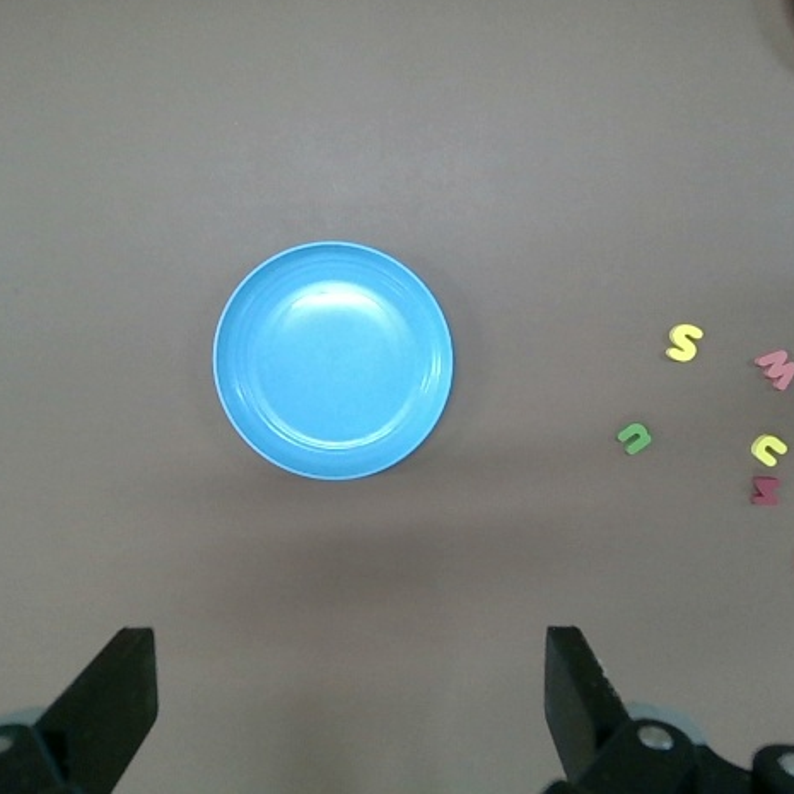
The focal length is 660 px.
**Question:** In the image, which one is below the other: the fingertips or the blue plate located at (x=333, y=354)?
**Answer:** The fingertips.

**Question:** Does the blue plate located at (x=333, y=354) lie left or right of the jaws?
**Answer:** Left.

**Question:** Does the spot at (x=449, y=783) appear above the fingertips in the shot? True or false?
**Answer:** False.

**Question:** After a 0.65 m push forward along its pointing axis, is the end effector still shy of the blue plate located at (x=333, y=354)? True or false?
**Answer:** False.

